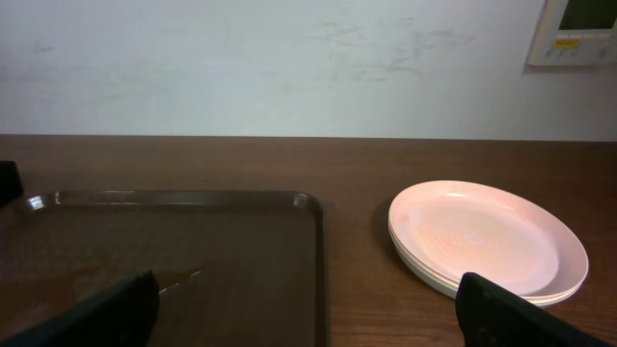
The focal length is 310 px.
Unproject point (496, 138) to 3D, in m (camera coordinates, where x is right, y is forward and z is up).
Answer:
(0.373, 0.609, 0.067)

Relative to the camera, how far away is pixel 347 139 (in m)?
0.619

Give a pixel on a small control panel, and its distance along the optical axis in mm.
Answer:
[578,28], 507 mm

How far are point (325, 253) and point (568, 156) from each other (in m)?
0.506

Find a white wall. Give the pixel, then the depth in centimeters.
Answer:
(288, 58), 55.8 centimeters

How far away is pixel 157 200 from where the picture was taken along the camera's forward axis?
428 mm

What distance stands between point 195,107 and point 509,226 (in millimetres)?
550

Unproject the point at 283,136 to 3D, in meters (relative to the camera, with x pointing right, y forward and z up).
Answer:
(-0.044, 0.630, 0.072)

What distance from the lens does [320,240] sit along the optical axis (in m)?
0.355

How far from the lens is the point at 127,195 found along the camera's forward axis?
1.408ft

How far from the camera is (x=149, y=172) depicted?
509 millimetres

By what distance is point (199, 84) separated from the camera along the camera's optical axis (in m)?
0.588

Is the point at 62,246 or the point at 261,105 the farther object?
the point at 261,105

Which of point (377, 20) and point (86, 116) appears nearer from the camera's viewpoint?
point (377, 20)

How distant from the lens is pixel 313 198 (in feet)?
1.351

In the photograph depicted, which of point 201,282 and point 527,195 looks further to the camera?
point 527,195

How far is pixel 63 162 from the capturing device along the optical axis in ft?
1.769

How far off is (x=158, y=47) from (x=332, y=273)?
50.0 centimetres

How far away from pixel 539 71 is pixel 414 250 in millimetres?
453
